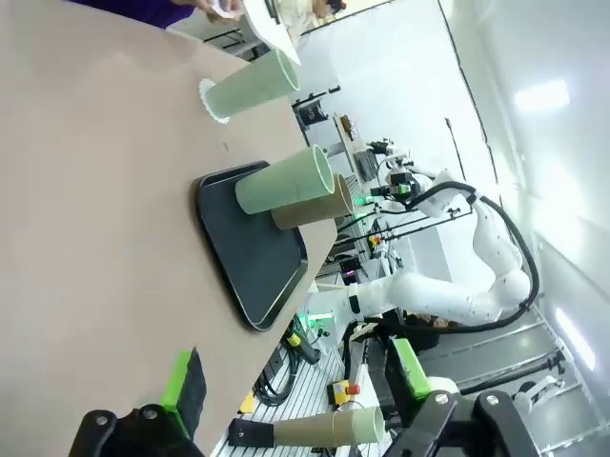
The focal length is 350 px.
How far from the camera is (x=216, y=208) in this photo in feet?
1.732

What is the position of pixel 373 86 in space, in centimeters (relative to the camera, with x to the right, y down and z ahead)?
(70.2, -147.0, 321.2)

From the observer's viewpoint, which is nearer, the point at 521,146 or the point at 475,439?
the point at 475,439

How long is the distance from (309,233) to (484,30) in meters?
3.687

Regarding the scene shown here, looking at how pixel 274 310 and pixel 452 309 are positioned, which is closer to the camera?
pixel 274 310

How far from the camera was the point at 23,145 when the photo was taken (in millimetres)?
237

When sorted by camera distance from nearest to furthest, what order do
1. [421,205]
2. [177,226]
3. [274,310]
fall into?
1. [177,226]
2. [274,310]
3. [421,205]

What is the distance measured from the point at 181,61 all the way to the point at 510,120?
396.2cm

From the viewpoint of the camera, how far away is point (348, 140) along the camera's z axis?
7.476 ft

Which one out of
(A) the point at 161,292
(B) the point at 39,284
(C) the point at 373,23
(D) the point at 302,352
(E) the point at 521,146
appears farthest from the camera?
(E) the point at 521,146

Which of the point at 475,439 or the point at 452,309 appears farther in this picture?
the point at 452,309

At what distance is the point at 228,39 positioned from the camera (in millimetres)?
2882

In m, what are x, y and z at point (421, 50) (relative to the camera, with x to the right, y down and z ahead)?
(1.195, -1.832, 3.012)

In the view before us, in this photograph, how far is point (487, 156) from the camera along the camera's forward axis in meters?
3.274

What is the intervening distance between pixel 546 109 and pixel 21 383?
3.669 m

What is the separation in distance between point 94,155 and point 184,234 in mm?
162

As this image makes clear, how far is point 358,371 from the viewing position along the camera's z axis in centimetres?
126.0

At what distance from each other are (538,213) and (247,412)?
395.5 centimetres

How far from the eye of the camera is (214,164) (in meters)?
0.560

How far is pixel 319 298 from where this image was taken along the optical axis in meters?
1.096

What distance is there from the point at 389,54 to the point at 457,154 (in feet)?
4.065

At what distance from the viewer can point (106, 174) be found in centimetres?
33.4

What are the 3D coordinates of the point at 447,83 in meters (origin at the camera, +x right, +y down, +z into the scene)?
(1.469, -1.520, 3.084)
